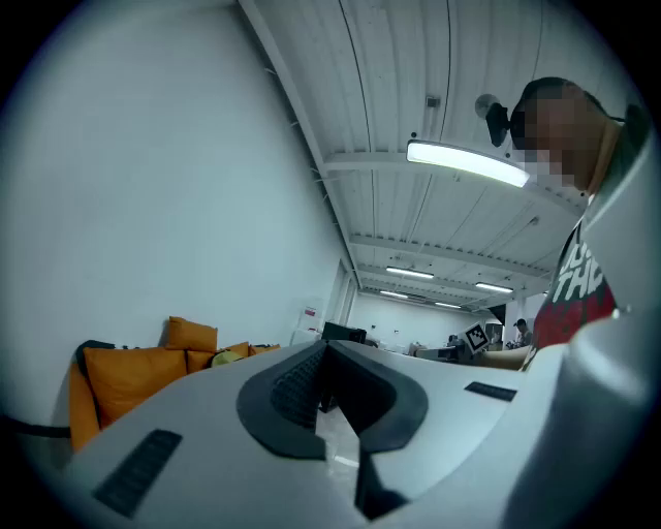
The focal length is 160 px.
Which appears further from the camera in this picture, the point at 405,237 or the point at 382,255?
the point at 382,255

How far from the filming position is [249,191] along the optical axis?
40.15 inches

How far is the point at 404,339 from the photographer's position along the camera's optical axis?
176.51 inches

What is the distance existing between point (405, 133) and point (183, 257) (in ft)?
6.582

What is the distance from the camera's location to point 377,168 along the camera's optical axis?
1.484m

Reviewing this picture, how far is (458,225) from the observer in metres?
2.001

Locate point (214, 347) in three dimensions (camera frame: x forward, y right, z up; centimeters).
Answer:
(78.5, -71.0, -52.5)

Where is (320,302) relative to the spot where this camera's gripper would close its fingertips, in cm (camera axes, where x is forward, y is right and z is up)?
(195.8, -10.1, -46.1)

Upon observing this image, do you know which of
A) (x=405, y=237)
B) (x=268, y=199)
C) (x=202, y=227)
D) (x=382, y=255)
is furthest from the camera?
(x=382, y=255)

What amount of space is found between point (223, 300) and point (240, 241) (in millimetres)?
433

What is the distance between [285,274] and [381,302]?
424.5cm

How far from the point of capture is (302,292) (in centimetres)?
203.2

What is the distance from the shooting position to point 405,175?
62.99 inches

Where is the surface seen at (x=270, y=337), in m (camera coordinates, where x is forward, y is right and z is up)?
(1.488, -0.598, -0.764)

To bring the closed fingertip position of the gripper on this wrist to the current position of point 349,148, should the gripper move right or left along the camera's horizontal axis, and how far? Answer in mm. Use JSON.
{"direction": "right", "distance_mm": 240}

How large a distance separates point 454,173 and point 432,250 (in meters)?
1.846

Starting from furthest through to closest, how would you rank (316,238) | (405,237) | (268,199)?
(405,237) → (316,238) → (268,199)

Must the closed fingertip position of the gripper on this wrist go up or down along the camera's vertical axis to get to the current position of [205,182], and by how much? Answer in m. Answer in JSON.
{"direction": "up", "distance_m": 0.521}

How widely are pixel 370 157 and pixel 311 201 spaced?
2.856 feet

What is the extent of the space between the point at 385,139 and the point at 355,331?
2117 mm

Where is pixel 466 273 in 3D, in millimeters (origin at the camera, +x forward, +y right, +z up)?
(3168, 3485, -230)

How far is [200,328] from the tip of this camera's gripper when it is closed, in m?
1.042

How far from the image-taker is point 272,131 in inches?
41.36

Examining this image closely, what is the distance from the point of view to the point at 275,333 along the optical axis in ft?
5.157

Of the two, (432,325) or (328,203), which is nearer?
(328,203)

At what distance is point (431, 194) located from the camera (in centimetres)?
170.8
